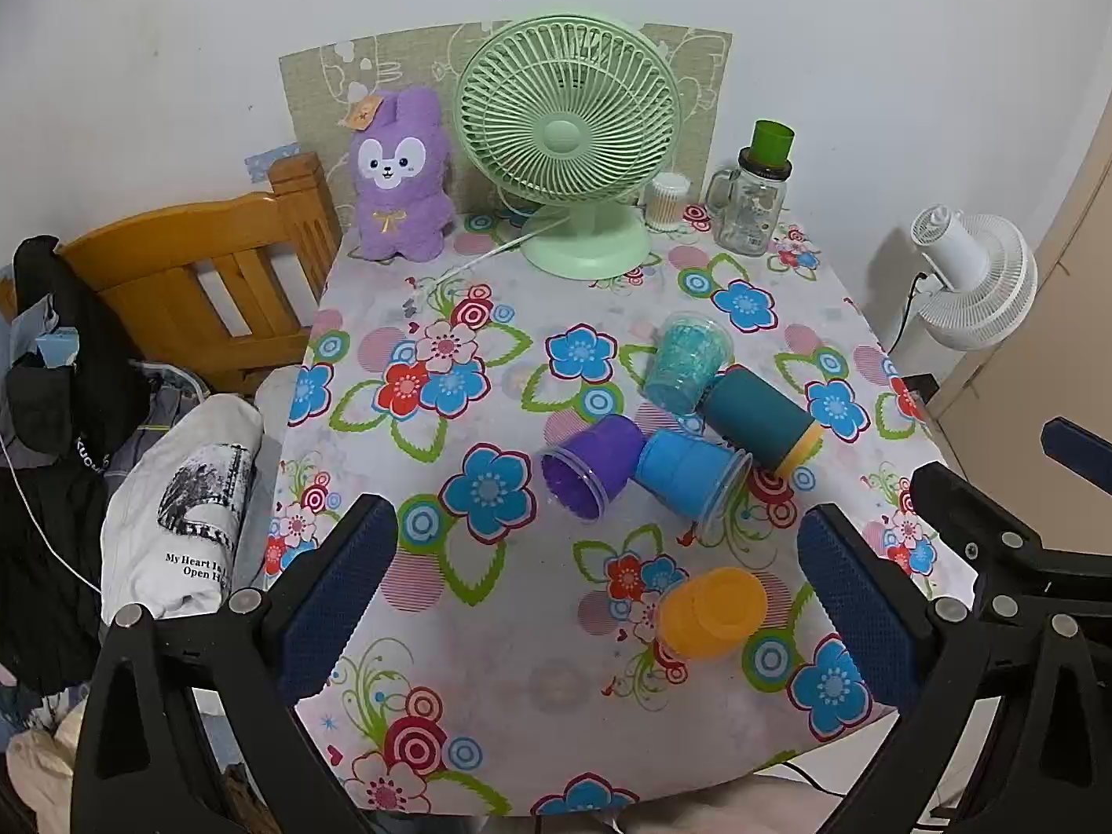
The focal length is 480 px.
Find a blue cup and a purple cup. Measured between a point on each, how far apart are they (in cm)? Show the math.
Blue cup: at (688, 469), depth ≈ 37.3 cm
Purple cup: at (594, 464), depth ≈ 35.7 cm
Difference across the image ≈ 7.5 cm
Depth difference = 37.3 - 35.7 = 1.6 cm
Total distance = √(difference across the image² + depth difference²) = √(7.5² + 1.6²) = 7.7 cm
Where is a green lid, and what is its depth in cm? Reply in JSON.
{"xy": [773, 143], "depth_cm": 52.7}
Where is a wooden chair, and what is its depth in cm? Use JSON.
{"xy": [197, 276], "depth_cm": 61.6}
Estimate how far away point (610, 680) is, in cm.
31.1
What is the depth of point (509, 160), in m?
0.436
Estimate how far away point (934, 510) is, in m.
0.118
